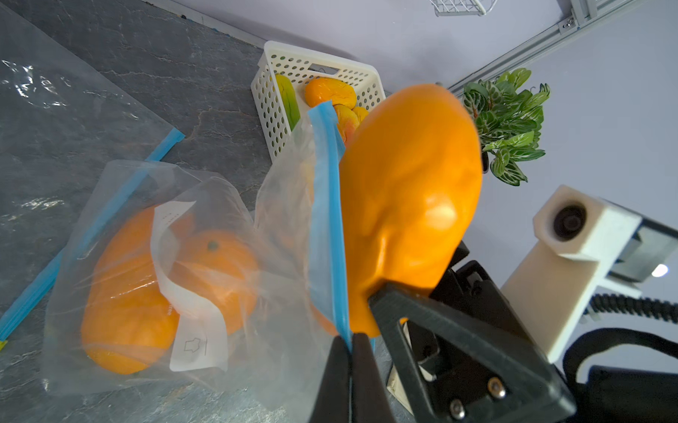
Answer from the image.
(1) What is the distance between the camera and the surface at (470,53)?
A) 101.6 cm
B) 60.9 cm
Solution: B
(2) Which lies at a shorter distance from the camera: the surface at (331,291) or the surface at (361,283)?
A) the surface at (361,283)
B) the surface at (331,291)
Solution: B
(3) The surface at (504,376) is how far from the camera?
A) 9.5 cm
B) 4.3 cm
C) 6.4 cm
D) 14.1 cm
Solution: A
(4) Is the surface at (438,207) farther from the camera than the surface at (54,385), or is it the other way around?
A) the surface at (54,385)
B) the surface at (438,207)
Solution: A
